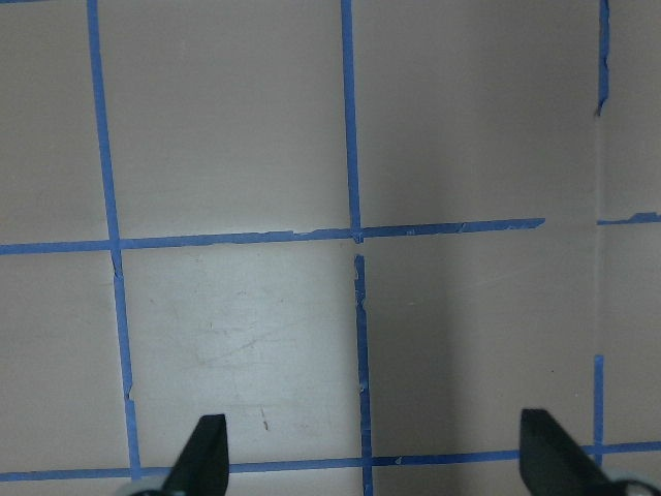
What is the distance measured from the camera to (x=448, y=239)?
0.48 metres

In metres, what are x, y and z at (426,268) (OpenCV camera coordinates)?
(0.093, 0.018, 0.482)

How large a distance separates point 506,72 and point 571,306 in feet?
0.79

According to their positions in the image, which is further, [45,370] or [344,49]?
[45,370]

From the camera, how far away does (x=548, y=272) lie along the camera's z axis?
48.3 cm

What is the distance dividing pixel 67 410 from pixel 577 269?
54.4 centimetres

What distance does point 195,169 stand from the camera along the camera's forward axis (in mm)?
472

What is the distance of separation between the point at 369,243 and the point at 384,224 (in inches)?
0.95

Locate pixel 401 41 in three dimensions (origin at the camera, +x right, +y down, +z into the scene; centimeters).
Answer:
(6.5, -20.0, 46.0)

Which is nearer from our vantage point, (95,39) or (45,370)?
(95,39)

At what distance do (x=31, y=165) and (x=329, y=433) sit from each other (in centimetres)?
40.3

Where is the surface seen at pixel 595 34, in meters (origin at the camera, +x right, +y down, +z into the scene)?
(0.252, -0.207, 0.459)

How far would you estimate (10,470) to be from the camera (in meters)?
0.50

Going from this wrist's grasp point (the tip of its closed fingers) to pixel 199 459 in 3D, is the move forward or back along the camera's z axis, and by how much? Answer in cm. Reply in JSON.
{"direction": "back", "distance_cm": 4.1}

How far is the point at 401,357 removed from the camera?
0.49 m

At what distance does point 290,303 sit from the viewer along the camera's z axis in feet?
1.59

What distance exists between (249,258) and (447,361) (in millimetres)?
228

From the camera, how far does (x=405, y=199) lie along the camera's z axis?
47.5cm

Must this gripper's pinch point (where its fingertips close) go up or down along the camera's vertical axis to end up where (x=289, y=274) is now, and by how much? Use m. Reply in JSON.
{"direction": "up", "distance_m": 0.033}

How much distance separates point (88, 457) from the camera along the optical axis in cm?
50.3

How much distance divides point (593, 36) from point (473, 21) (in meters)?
0.12

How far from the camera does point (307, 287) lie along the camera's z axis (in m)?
0.48

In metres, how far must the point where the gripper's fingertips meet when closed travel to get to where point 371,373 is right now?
0.34

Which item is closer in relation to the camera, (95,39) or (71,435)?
(95,39)

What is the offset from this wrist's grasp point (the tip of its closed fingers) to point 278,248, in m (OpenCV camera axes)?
(-0.068, -0.059, 0.320)
